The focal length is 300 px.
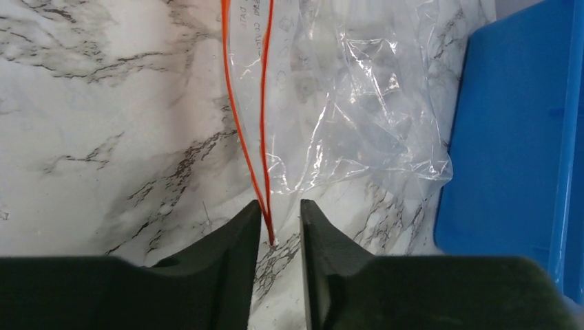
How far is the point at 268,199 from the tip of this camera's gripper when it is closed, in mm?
49

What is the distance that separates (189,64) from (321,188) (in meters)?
0.130

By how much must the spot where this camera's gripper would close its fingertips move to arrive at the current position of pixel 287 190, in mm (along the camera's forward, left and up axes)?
(62, -2, 3)

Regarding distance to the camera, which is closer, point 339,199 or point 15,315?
point 15,315

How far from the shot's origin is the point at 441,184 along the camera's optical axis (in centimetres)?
38.9

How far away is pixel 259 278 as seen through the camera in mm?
197

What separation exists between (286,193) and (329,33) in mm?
131

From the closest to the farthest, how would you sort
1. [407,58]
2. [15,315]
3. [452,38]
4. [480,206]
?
1. [15,315]
2. [407,58]
3. [480,206]
4. [452,38]

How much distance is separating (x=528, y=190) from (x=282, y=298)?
0.899 ft

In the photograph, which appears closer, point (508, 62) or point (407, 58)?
point (407, 58)

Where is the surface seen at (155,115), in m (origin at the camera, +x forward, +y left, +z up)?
(0.150, 0.070, 0.027)

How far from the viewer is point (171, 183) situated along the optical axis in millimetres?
156

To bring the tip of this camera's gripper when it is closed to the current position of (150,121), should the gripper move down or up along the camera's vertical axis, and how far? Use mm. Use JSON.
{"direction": "up", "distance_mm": 42}

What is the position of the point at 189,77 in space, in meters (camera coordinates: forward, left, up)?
(0.161, 0.057, 0.050)

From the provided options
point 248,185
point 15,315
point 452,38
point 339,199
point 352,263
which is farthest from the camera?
point 452,38

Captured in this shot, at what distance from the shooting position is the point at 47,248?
0.403 feet

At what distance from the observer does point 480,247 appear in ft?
1.076

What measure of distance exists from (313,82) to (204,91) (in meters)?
0.089

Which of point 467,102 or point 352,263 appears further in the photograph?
point 467,102

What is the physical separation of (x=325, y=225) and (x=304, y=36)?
0.528ft

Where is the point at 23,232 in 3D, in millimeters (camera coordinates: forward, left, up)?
(118, 108, -26)

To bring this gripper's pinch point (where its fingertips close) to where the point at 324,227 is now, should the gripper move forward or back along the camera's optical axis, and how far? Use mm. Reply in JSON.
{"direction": "back", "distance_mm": 43}

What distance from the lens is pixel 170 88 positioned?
155 mm

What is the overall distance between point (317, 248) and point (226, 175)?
0.104m

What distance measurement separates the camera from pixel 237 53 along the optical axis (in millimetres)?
181

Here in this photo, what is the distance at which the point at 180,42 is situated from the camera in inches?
6.19

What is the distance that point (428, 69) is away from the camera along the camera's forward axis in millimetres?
355
